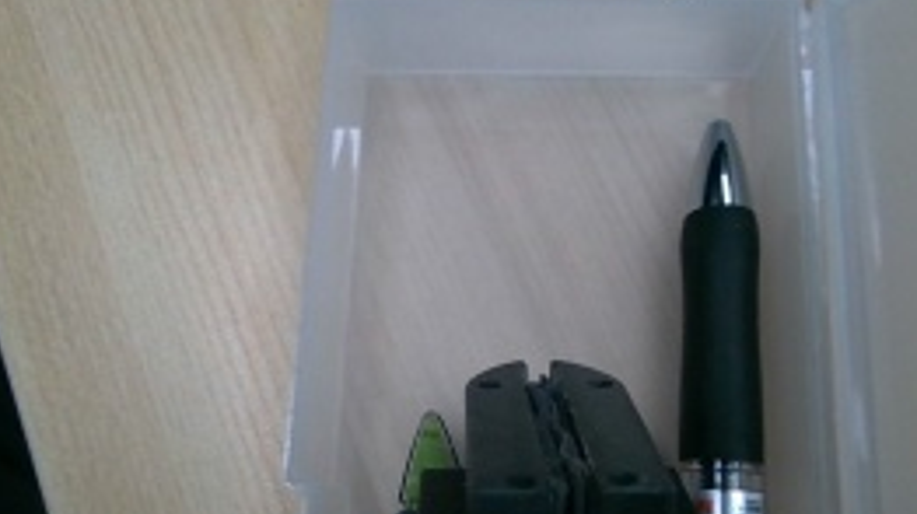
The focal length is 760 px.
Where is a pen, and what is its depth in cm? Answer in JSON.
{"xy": [719, 442], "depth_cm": 10.9}
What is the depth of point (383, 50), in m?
0.134
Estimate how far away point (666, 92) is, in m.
0.131
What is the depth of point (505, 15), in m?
0.134
